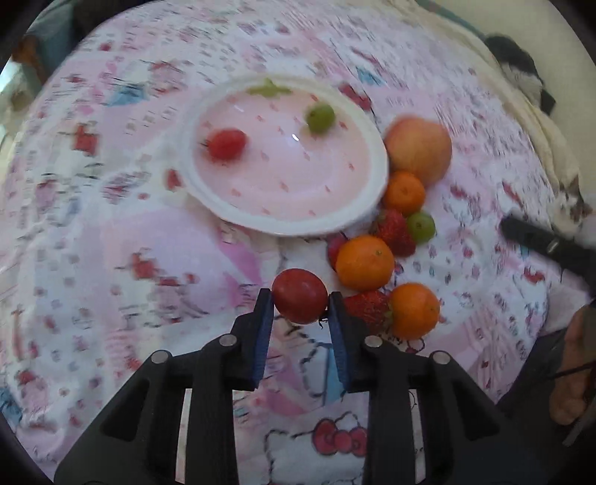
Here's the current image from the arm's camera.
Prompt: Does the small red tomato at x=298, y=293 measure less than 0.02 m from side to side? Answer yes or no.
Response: no

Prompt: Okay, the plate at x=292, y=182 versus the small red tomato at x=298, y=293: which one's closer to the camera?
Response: the small red tomato

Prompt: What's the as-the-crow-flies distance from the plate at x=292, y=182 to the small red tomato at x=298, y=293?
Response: 11.6 cm

